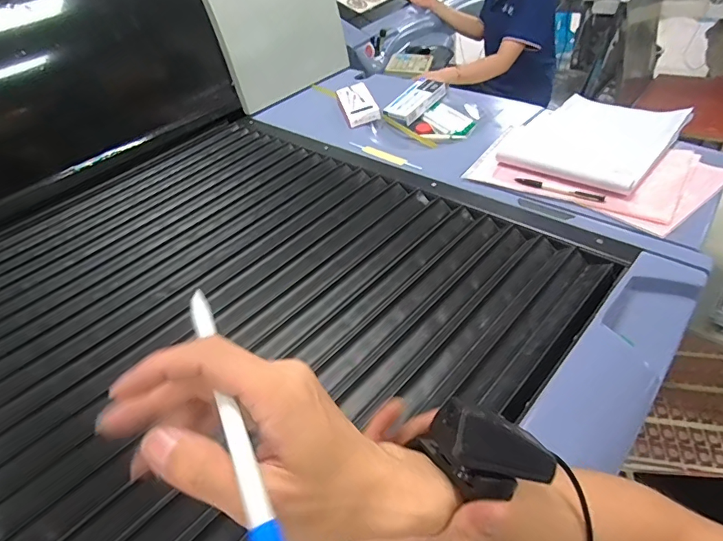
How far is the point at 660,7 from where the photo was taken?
2.051 metres

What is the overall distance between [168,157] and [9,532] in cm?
80.6

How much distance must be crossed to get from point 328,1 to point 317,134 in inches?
16.92

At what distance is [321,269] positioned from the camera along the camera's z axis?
2.119 feet

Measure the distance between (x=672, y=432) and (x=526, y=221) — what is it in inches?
20.27

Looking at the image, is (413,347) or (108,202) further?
(108,202)

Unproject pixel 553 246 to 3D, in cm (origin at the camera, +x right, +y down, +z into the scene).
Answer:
(27.1, -3.4, 61.9)

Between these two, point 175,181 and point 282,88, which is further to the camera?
point 282,88

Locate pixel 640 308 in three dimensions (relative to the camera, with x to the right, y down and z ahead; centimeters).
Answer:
(34.1, 4.6, 53.4)

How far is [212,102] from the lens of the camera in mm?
1069

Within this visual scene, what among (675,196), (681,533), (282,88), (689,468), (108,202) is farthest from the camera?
(282,88)

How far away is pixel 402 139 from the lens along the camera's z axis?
922mm

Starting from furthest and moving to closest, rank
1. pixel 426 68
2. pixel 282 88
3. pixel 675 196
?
pixel 426 68 → pixel 282 88 → pixel 675 196

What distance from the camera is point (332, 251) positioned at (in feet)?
2.233

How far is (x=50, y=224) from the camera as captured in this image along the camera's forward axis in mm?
884

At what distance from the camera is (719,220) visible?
897mm

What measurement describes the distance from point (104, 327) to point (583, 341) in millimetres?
651

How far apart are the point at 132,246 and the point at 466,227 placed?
580mm

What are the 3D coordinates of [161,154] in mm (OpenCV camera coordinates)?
(-477, -278, 1047)

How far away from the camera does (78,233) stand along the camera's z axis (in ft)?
2.735

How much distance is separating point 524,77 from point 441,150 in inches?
41.95

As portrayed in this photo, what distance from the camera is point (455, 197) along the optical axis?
28.53 inches

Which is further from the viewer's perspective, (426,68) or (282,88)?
(426,68)
